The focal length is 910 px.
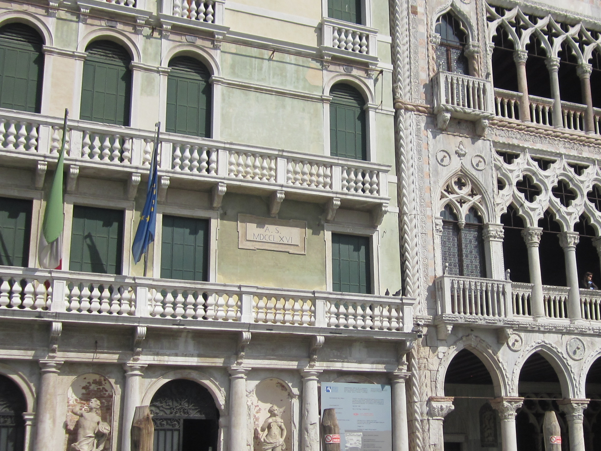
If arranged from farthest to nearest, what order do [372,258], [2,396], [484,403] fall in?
[484,403] > [372,258] > [2,396]

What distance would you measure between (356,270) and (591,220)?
22.4ft

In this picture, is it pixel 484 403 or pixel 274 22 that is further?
pixel 484 403

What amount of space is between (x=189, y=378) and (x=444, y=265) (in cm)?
644

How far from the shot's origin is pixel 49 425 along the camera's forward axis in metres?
16.3

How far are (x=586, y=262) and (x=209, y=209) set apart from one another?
38.2ft

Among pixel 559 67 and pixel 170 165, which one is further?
pixel 559 67

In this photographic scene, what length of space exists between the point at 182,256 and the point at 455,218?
6.55 metres

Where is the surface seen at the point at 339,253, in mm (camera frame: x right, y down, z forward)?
(857, 606, 19594)

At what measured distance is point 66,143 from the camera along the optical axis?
686 inches

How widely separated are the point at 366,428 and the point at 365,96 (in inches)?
296

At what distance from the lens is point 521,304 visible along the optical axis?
20.9 meters

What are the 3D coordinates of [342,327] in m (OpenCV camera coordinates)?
(0.85, 2.07, 18.26)

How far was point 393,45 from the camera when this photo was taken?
70.6 ft

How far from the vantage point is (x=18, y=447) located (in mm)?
16308

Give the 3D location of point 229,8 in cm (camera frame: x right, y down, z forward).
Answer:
(-154, -472, 2005)

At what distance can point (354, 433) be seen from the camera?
18295mm

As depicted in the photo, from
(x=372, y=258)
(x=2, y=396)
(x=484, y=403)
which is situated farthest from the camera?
(x=484, y=403)

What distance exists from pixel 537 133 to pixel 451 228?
369 centimetres

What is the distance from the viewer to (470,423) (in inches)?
936

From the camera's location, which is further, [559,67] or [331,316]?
[559,67]

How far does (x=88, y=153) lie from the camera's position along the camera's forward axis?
1758 cm

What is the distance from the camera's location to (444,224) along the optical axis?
2084 cm
